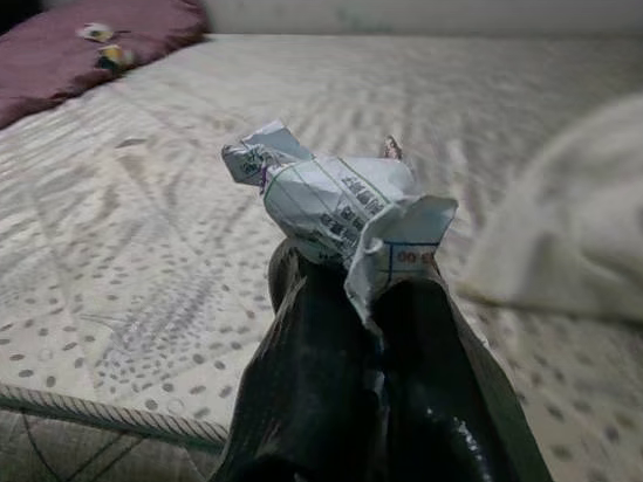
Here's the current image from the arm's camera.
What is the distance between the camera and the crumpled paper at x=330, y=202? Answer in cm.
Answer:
6.9 cm.
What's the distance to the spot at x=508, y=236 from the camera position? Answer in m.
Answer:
0.306 m.
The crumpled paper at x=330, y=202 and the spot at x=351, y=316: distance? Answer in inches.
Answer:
0.6 in.
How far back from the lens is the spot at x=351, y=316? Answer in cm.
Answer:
6.5 cm.
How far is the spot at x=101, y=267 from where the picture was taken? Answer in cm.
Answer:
36.2 cm.
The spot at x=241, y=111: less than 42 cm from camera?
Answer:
No.
